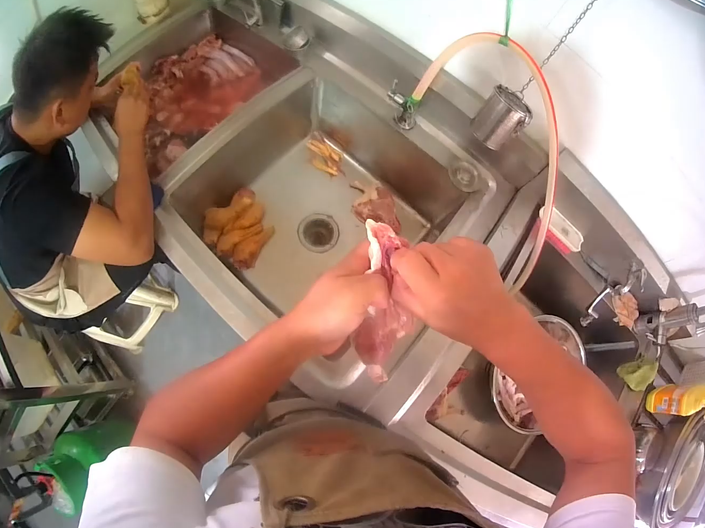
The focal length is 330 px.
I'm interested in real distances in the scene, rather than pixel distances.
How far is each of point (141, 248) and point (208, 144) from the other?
0.262 metres

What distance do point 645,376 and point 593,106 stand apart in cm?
72.2

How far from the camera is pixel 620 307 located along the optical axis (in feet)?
2.241

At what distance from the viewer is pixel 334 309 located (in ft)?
0.869

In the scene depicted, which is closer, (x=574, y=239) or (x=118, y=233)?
(x=118, y=233)

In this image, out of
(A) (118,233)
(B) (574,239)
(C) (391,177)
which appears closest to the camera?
(A) (118,233)

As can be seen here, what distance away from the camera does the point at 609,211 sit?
57.5 centimetres

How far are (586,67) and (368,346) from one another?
590 mm

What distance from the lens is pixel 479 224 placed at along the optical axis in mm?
705

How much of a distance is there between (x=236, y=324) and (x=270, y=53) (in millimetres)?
1041

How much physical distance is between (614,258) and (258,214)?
100.3 centimetres

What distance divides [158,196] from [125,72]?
362mm

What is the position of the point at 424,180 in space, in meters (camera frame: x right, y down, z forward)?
(0.198, -0.230, 0.877)

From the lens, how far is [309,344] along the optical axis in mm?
271

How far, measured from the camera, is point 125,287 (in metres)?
0.617

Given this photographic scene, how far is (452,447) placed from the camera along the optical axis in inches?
22.16

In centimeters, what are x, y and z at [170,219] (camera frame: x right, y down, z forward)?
(-37.7, -8.3, 60.0)

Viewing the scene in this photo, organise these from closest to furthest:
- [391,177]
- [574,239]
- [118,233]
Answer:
[118,233] → [574,239] → [391,177]

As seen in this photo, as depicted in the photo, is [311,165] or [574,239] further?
[311,165]

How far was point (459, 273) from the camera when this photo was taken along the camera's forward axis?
0.256 meters

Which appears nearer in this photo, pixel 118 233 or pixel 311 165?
pixel 118 233

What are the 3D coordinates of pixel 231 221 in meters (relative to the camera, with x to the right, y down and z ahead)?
(-0.318, -0.105, 0.818)

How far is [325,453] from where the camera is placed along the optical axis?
0.294 meters
